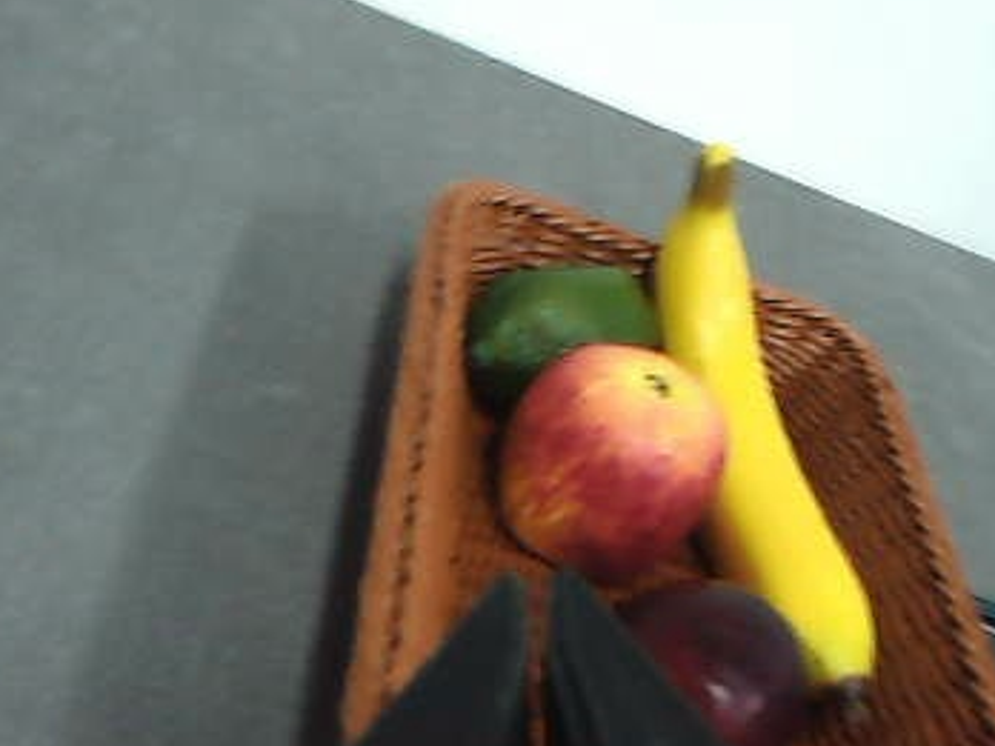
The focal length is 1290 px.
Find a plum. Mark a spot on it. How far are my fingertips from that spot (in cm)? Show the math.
Where the fingertips would meet: pixel (549, 610), depth ≈ 12.3 cm
Plum: pixel (724, 667), depth ≈ 33.1 cm
Ahead = object depth - fingertip depth = 33.1 - 12.3 = 20.8 cm
Right of the fingertips ≈ 4.6 cm
Down from the fingertips ≈ 6.4 cm
Total distance = sqrt(ahead^2 + right^2 + down^2) = sqrt(20.8^2 + 4.6^2 + 6.4^2) = 22.2 cm
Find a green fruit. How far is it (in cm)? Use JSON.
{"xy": [553, 324], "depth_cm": 44.0}
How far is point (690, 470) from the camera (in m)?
0.391
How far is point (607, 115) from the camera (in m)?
0.768
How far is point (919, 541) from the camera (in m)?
0.434
